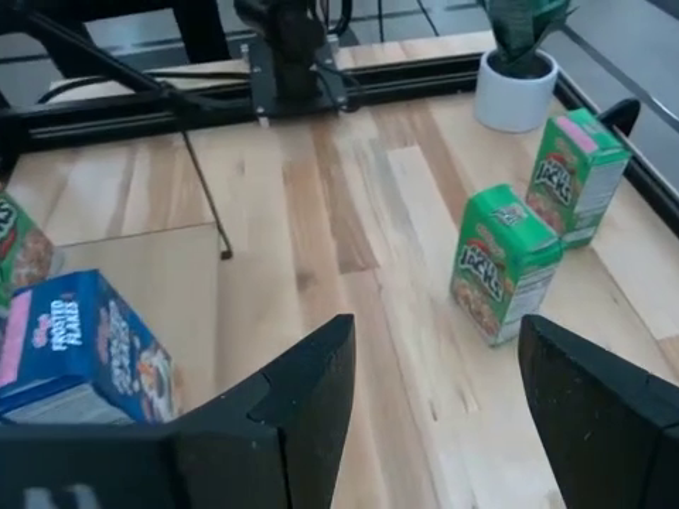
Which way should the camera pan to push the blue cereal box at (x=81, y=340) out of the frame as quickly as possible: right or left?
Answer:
right
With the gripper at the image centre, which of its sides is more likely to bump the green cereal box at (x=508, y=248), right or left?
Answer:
right
